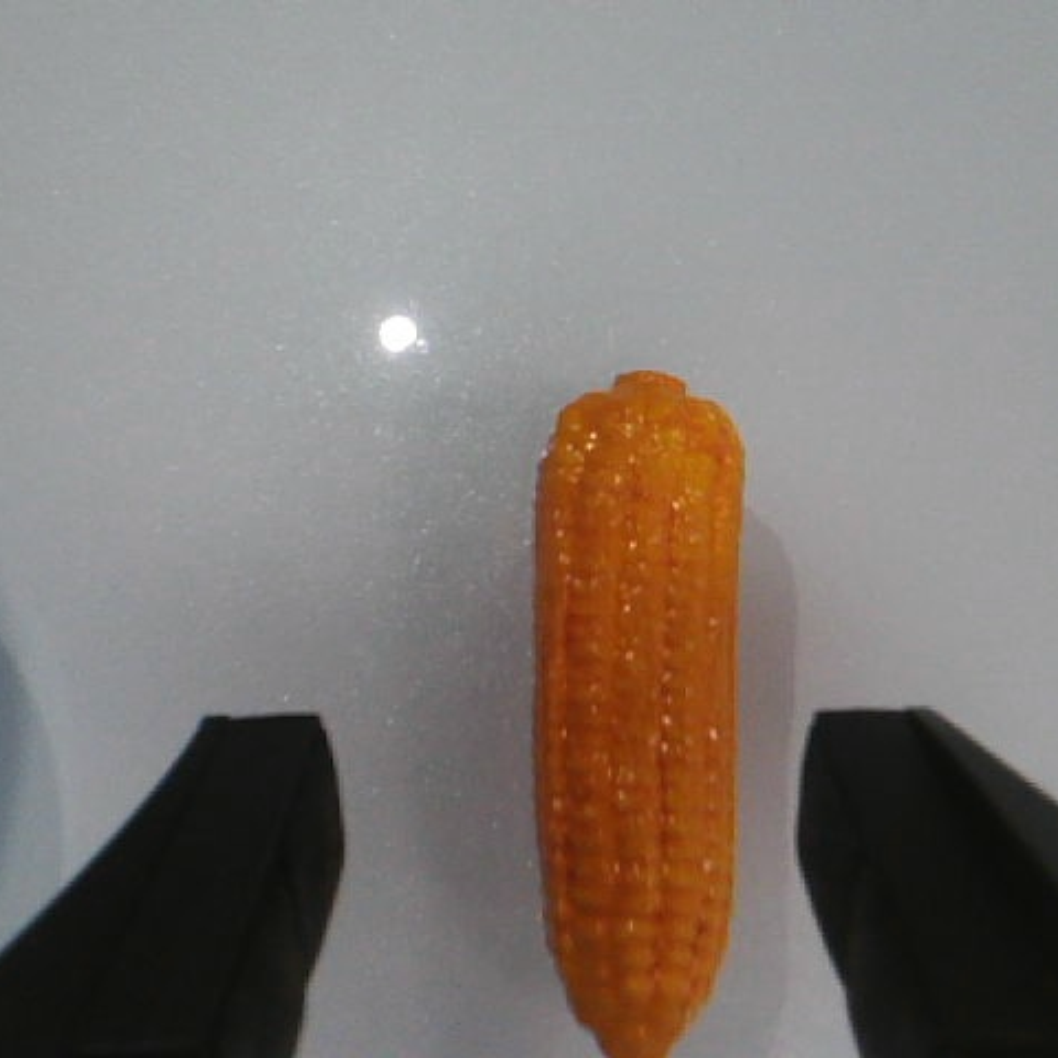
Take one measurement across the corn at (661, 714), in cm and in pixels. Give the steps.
Physical span ≈ 3.9 cm
Edge pixels: (536, 711), (732, 716)
Span in the image = √((732 - 536)² + (716 - 711)²) = 196 px
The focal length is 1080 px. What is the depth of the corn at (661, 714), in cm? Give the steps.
Distance from the camera = focal length × physical span / span in the image = 1080 × 3.9 / 196 = 21.5 cm
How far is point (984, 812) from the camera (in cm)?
9.1
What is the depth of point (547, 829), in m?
0.21
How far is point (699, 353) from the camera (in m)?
0.28
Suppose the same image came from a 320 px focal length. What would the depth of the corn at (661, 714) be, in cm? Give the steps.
Distance from the camera = focal length × physical span / span in the image = 320 × 3.9 / 196 = 6.4 cm
